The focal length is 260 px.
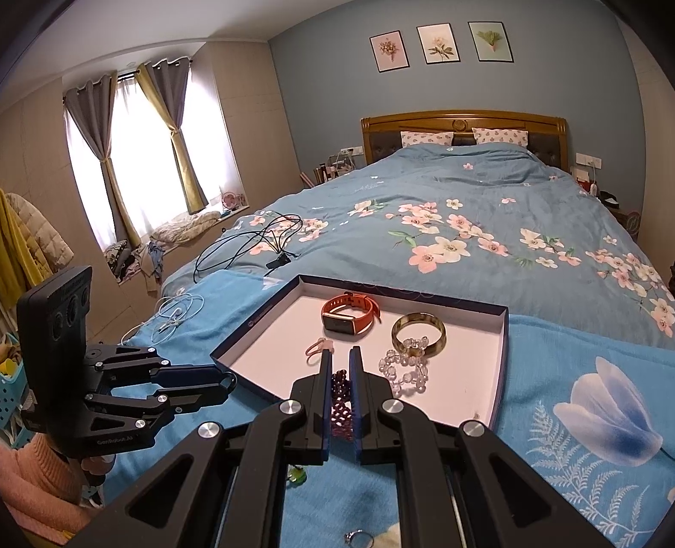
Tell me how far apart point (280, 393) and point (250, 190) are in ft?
8.283

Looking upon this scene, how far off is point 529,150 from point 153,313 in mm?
3155

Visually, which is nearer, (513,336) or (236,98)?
(513,336)

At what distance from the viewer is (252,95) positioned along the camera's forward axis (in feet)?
7.118

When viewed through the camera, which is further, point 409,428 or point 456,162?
point 456,162

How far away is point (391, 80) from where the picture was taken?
5.934ft

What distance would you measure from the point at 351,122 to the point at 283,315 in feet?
8.060

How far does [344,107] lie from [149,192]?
202.2cm

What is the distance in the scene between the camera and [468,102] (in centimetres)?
157.8

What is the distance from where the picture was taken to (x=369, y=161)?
227.7cm

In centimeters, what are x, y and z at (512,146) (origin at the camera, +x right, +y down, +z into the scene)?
(118.0, -89.5, 134.0)

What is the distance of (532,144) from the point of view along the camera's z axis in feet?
4.401

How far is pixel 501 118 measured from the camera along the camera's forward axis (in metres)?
1.437

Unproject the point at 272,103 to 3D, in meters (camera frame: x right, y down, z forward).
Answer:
(-0.708, -1.906, 2.394)

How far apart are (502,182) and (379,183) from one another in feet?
2.240

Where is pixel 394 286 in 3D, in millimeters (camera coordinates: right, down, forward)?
(111, 23, 500)

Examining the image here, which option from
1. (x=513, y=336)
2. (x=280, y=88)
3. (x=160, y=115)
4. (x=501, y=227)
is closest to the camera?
(x=513, y=336)

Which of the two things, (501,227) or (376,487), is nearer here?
(376,487)

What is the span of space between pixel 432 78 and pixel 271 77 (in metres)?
1.745

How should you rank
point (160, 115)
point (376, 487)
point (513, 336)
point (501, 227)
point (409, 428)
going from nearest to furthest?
point (409, 428) < point (376, 487) < point (513, 336) < point (501, 227) < point (160, 115)

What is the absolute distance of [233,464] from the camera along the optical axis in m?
0.060

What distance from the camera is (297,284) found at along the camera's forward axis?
0.398 meters

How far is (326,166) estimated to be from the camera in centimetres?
266.7
